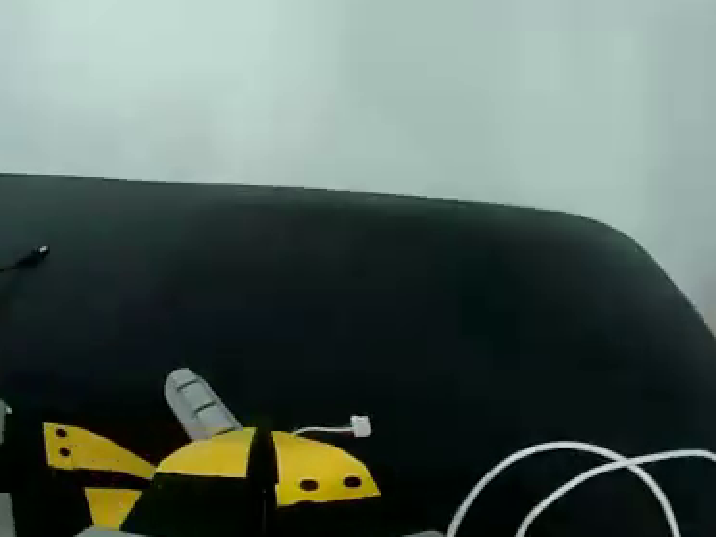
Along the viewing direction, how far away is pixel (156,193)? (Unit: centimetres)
45.5cm

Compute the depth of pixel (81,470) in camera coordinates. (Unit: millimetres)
93mm

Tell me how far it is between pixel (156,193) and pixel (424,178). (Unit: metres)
0.325m

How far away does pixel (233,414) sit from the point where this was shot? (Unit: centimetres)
16.5cm

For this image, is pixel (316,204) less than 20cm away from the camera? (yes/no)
no

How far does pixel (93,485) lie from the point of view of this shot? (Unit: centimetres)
9.0cm

